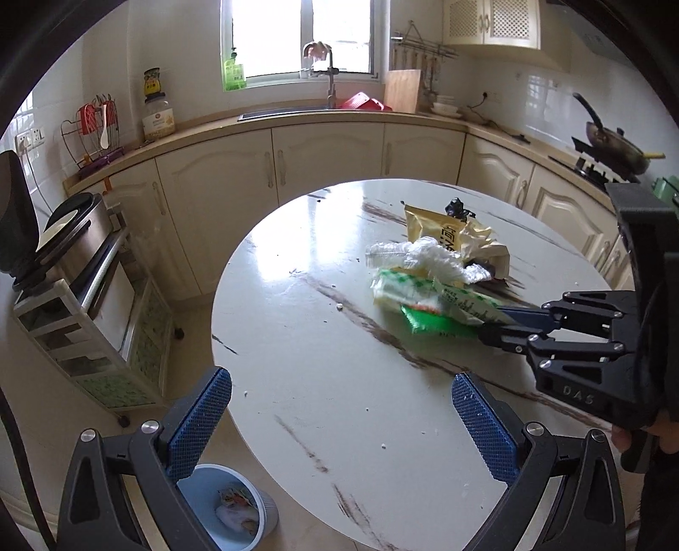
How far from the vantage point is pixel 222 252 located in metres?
1.260

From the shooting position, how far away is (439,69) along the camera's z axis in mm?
1342

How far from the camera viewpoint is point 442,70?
134.6 cm

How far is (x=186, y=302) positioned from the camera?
4.257 ft
